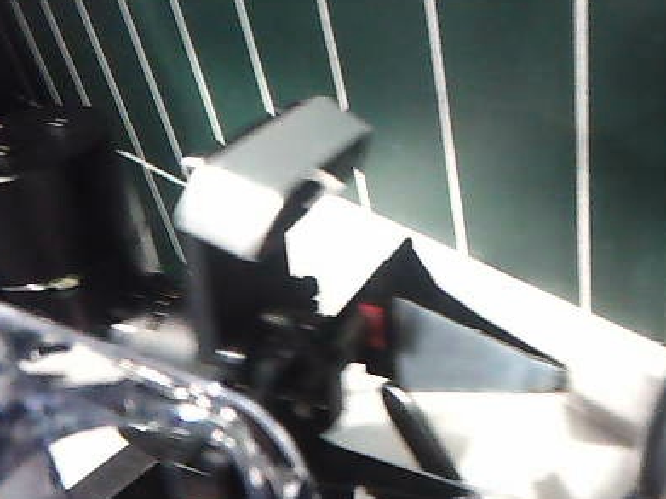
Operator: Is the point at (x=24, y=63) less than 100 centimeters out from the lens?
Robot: yep
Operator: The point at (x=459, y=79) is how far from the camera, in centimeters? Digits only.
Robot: 34.7
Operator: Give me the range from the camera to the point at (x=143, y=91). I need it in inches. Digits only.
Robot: 24.6
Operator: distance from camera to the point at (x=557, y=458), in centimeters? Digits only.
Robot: 37.4
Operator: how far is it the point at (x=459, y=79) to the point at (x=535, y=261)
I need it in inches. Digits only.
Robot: 3.9
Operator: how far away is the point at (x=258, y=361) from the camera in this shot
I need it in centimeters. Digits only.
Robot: 27.1
